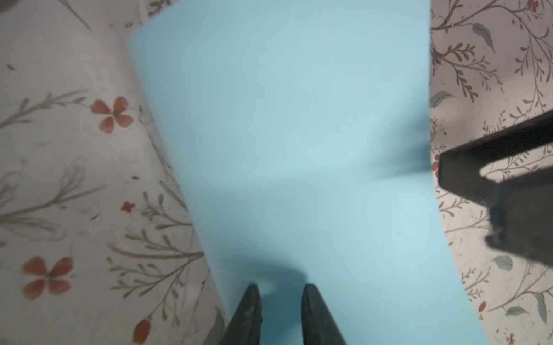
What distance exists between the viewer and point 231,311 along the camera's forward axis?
104mm

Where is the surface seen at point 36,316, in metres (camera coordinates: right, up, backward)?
(-0.079, -0.044, -0.081)

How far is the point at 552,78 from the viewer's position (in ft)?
0.628

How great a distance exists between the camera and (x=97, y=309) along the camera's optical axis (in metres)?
0.087

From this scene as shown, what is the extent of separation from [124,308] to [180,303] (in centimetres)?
1.9

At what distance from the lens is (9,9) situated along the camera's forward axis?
2.97 inches

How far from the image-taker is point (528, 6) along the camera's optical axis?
177 mm

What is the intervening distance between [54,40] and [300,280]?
125mm

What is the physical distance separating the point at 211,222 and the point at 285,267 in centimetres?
3.7

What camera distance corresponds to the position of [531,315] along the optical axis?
0.614 ft

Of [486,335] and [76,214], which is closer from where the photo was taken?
[76,214]

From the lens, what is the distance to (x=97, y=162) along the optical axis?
3.36 inches

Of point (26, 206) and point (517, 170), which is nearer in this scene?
point (26, 206)

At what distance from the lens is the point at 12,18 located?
0.249ft

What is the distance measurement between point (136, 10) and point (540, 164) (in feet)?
0.948

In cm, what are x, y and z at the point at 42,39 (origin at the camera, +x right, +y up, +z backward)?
(-7.7, 4.2, -7.9)

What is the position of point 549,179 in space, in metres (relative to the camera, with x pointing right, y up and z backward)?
(0.061, -0.001, -0.052)

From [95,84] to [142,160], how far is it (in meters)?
0.029

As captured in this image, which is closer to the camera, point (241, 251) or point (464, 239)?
point (241, 251)

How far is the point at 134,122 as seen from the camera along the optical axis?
8.9cm
